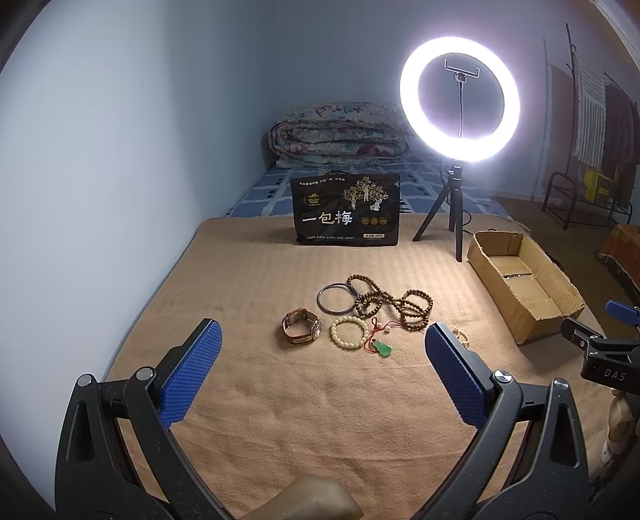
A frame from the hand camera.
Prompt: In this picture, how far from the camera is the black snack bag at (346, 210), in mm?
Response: The camera is 536 mm from the black snack bag at (346, 210).

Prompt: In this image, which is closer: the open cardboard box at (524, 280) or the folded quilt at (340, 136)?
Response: The open cardboard box is closer.

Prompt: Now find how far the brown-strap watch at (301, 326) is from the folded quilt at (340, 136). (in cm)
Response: Around 101.2 cm.

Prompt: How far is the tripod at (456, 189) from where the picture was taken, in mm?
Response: 461 mm.

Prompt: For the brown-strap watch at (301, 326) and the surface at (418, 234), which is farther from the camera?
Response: I think the surface at (418, 234).

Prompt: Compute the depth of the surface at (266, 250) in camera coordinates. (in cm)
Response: Close to 55.6 cm.

